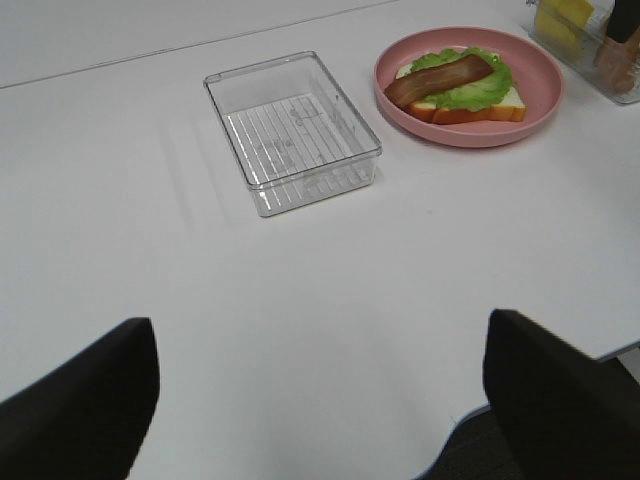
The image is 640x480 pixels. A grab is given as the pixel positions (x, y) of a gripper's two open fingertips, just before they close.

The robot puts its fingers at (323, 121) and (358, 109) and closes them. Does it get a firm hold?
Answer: Yes

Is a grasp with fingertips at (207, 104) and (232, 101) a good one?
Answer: No

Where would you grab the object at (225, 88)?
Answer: [[328, 135], [380, 132]]

